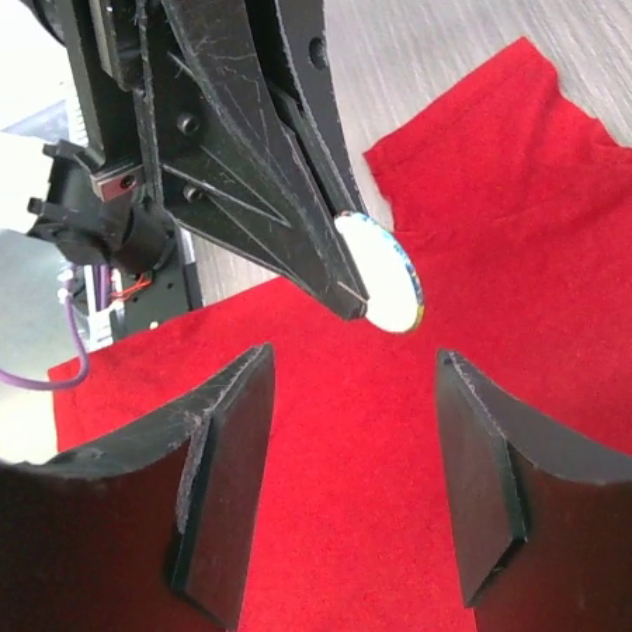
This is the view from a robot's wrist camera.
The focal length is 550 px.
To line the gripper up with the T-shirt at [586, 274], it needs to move 17.8 cm right.
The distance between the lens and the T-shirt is 43.1 cm.
